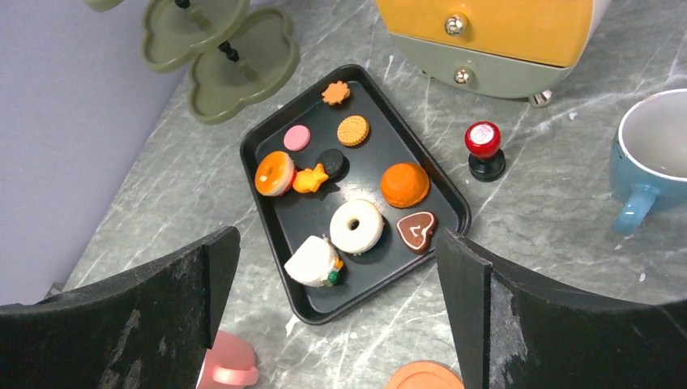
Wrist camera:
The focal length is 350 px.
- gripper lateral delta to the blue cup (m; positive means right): 0.274
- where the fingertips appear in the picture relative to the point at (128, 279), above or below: above
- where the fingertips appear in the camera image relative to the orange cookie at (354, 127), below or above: below
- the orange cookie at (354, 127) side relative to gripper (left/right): right
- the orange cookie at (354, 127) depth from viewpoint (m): 0.513
